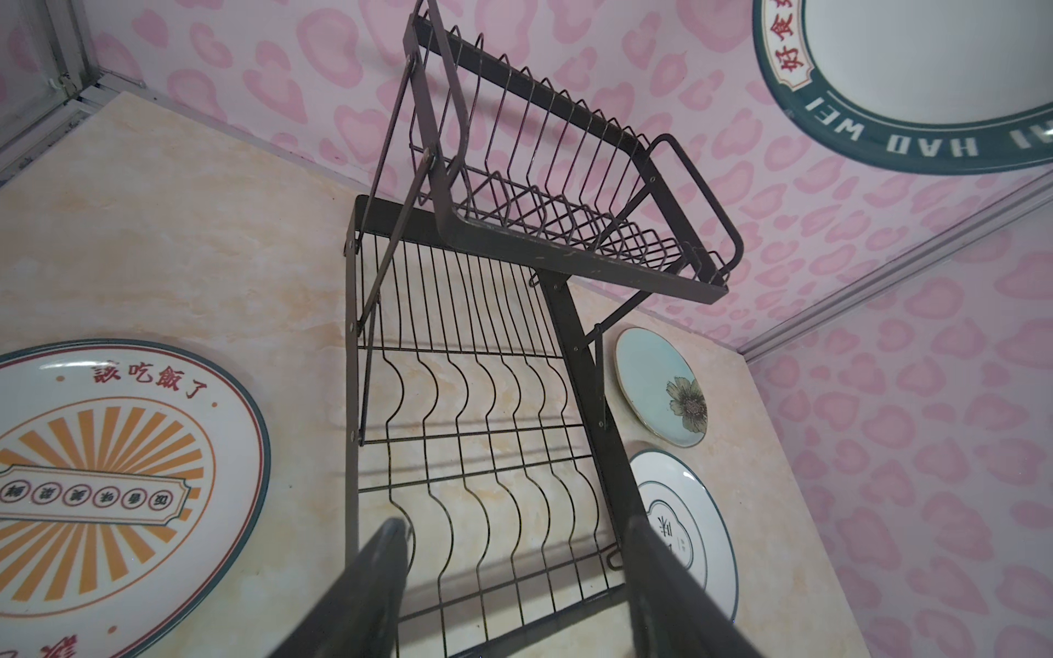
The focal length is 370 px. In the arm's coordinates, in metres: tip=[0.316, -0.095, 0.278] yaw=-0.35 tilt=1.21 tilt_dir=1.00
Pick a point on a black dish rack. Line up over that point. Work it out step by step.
Black dish rack: pixel (488, 451)
Where the gripper would land: (333, 607)
Offset right in the image ≈ 0.119 m
Offset up in the image ≈ 0.134 m
Image right, in the arm's axes = (cos(yaw), sin(yaw)) = (cos(-0.35), sin(-0.35)) = (0.939, -0.343)
Image up, in the arm's axes = (-sin(yaw), cos(yaw)) = (0.343, 0.939)
Move = offset right · image right + offset up · image up = 0.119 · (0.939, -0.343) + 0.134 · (0.343, 0.939) = (0.158, 0.085) m
Goal = tip + move = (0.316, -0.095) + (0.158, 0.085) = (0.474, -0.010) m
Distance to move = √(0.158² + 0.085²) = 0.179 m
Lined up already (within 0.02 m)? 0.179 ≥ 0.02, so no
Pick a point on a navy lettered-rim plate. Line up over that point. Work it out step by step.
Navy lettered-rim plate: pixel (919, 92)
Where the gripper would land: (333, 607)
Offset right in the image ≈ 0.172 m
Offset up in the image ≈ 0.193 m
Image right, in the arm's axes = (cos(yaw), sin(yaw)) = (cos(-0.35), sin(-0.35)) = (0.939, -0.343)
Image up, in the arm's axes = (-sin(yaw), cos(yaw)) = (0.343, 0.939)
Move = offset right · image right + offset up · image up = 0.172 · (0.939, -0.343) + 0.193 · (0.343, 0.939) = (0.228, 0.122) m
Goal = tip + move = (0.316, -0.095) + (0.228, 0.122) = (0.544, 0.027) m
Distance to move = √(0.228² + 0.122²) = 0.259 m
Lined up already (within 0.02 m)? 0.259 ≥ 0.02, so no
